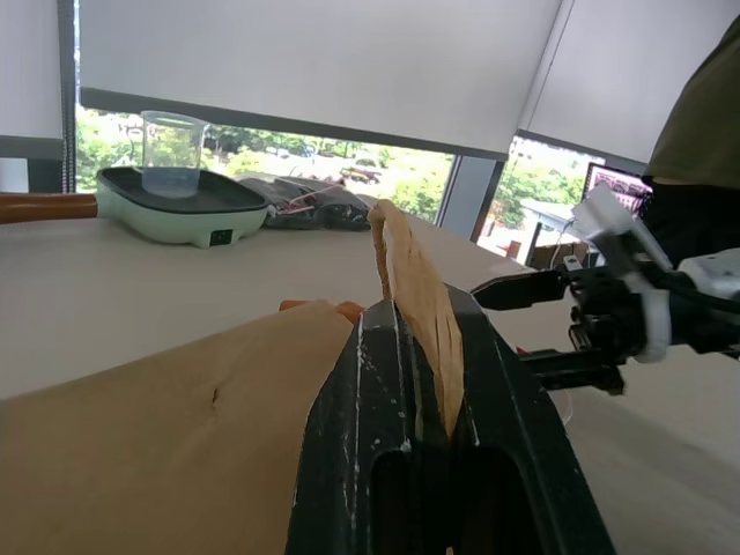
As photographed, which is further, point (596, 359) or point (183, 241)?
point (183, 241)

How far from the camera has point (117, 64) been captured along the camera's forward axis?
28.02 inches

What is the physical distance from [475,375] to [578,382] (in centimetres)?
23.5

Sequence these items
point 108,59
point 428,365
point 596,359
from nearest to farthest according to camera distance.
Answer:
point 428,365, point 596,359, point 108,59

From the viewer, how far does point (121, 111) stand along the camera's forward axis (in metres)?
0.74

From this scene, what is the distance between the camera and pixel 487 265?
73.9 centimetres

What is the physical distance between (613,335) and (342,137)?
914 millimetres

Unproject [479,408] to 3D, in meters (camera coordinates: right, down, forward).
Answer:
(0.014, 0.017, 0.059)

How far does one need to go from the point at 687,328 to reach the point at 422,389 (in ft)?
0.83

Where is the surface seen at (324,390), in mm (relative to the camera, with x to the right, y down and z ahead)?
(-6, 16, 64)

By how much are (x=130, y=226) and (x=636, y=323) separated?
502 mm

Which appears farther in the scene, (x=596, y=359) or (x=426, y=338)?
(x=596, y=359)

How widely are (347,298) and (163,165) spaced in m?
0.29

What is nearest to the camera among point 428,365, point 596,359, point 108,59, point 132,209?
point 428,365

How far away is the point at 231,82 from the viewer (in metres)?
0.84

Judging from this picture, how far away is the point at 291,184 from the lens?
2.228 feet

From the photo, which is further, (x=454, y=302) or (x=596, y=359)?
(x=596, y=359)

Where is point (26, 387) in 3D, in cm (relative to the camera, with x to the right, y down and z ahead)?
(-20.1, 6.6, 26.6)

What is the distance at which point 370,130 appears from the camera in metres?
1.11

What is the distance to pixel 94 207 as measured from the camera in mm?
507

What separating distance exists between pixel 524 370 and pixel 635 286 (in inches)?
8.69

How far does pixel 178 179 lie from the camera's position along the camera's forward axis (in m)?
0.58

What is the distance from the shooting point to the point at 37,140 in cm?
65.6
